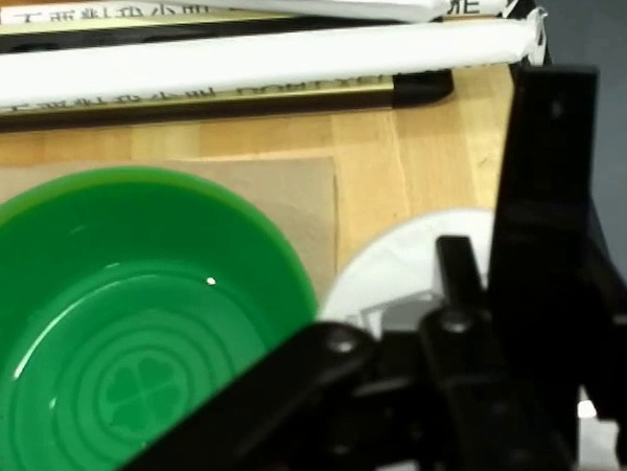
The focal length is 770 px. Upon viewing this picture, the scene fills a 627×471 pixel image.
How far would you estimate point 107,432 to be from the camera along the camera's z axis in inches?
9.97

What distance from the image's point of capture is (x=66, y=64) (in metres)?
0.287

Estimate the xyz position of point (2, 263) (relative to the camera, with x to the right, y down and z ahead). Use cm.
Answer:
(-9.4, 0.8, 24.5)

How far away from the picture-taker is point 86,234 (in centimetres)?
25.4

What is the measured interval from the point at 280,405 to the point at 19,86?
0.732ft

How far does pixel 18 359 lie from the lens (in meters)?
0.259

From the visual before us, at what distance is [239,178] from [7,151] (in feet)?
0.301

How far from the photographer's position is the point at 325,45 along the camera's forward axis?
285 millimetres

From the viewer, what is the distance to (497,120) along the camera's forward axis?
1.002 feet

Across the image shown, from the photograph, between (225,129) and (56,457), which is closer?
(56,457)

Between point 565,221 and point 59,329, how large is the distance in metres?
0.182

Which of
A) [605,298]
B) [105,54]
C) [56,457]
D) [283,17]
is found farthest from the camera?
[283,17]

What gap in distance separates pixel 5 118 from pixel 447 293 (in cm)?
21.7

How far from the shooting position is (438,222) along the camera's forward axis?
191mm

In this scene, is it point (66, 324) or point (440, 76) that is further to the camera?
point (440, 76)

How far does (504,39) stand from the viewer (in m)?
0.283

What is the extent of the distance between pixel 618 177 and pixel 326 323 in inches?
7.97

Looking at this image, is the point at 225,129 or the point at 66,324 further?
the point at 225,129

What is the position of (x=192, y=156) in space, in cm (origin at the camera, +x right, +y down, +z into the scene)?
(-4.7, -3.1, 30.6)

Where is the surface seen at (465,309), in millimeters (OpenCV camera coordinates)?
(26, 13, 130)

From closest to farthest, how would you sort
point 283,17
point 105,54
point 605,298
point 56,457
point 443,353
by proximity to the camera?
point 443,353 → point 605,298 → point 56,457 → point 105,54 → point 283,17

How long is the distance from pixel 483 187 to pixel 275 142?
84mm

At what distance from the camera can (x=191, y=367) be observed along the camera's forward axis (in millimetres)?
260
